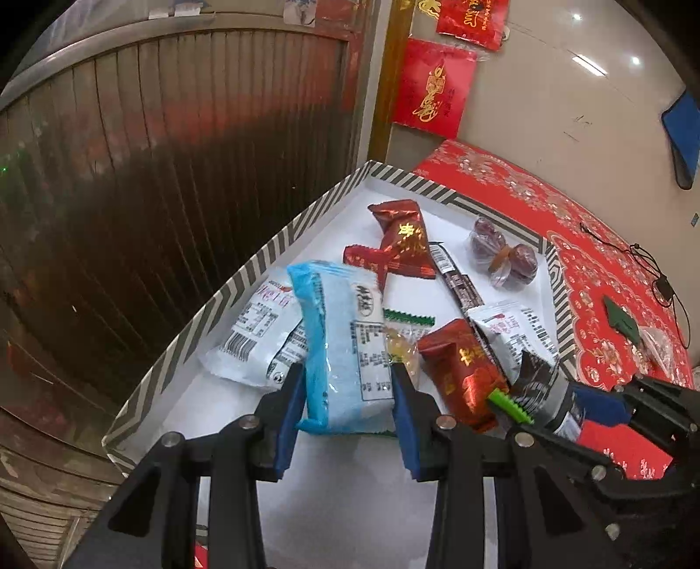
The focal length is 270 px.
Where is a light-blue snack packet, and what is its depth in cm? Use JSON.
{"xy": [348, 372], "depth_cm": 9.7}
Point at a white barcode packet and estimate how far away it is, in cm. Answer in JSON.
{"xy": [511, 327], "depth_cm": 15.5}
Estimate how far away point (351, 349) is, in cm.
10.1
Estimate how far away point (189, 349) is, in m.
0.13
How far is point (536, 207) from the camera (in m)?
0.37
